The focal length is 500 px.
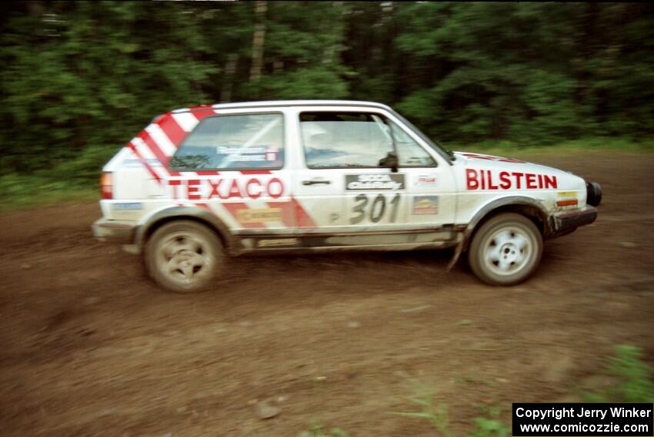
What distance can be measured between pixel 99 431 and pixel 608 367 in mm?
3255

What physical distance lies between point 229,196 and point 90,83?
678 centimetres

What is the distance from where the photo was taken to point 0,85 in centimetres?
905

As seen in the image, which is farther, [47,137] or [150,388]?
[47,137]

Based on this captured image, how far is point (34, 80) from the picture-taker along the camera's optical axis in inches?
354

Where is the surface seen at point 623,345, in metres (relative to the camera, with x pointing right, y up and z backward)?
(2.13, -0.91, -3.60)

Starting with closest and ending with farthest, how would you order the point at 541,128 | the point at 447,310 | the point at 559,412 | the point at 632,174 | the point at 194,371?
the point at 559,412 → the point at 194,371 → the point at 447,310 → the point at 632,174 → the point at 541,128

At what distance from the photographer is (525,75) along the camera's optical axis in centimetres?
1261

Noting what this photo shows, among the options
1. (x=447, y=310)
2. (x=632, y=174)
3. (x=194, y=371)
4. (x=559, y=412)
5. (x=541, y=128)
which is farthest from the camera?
(x=541, y=128)

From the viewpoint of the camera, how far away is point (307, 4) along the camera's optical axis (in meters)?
12.6

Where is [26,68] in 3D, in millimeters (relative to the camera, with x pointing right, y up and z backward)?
(-5373, 2669, -8977)

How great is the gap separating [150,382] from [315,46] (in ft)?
33.4

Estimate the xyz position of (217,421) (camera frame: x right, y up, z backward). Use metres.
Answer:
(-0.66, -1.22, -3.02)

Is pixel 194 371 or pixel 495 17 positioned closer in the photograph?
pixel 194 371

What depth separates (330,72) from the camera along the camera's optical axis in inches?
472

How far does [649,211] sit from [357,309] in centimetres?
481

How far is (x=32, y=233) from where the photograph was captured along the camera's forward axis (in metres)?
6.61

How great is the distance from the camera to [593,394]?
10.1ft

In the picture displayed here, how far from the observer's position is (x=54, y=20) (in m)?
9.52

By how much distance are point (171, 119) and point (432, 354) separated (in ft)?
10.1

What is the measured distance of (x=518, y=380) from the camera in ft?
10.7

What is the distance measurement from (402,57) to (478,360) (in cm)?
1322
